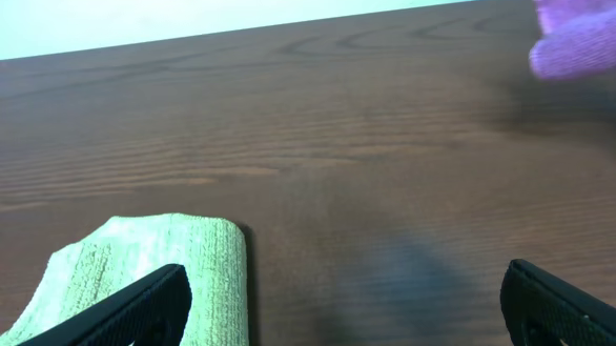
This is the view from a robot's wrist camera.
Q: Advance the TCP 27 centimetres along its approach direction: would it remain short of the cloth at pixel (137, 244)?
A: No
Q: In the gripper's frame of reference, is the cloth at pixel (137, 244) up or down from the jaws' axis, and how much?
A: 8.4 centimetres down
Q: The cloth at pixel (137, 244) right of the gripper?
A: No
